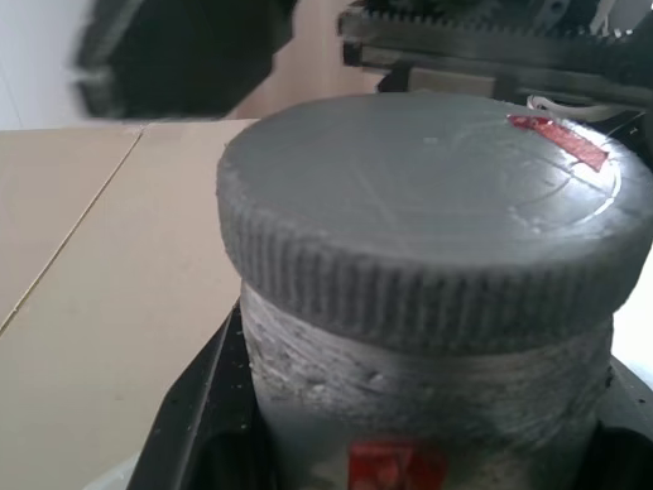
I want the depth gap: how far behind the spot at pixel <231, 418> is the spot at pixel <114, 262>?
0.343 meters.
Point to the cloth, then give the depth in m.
I can't find the cloth in this picture.
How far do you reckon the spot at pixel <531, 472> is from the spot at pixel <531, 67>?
0.073 meters.
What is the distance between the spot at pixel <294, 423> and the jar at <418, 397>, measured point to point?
0.016 meters.
